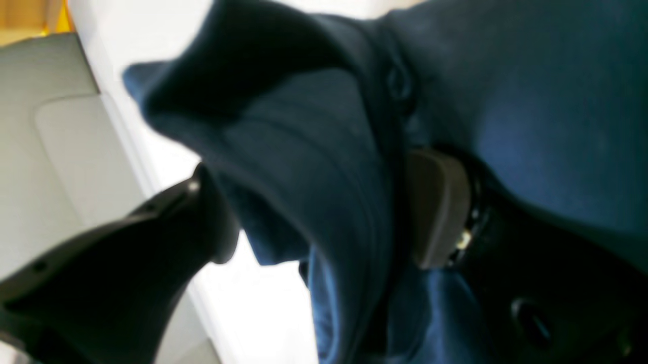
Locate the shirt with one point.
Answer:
(313, 166)

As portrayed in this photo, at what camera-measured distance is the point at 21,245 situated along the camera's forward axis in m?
0.39

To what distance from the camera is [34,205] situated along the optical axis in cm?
40.3

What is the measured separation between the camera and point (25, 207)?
0.40m
